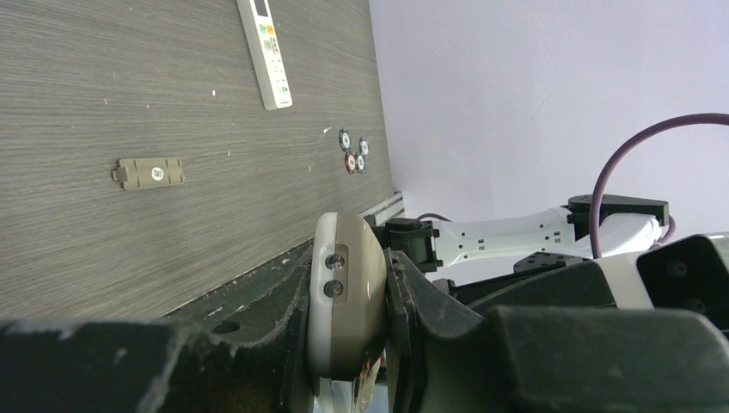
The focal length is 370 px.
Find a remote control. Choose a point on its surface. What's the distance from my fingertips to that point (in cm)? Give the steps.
Where the fingertips would meet: pixel (356, 253), depth ≈ 14.9 cm
Remote control: pixel (261, 40), depth ≈ 42.4 cm
Forward = object depth − fingertip depth = 42.4 − 14.9 = 27.5 cm
Right of the fingertips ≈ -11.5 cm
Down from the fingertips ≈ -20.9 cm
Distance = √(forward² + right² + down²) = √(27.5² + (-11.5)² + (-20.9)²) = 36.4 cm
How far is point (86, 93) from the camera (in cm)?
26.4
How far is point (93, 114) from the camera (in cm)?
26.8
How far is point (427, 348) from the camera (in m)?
0.06
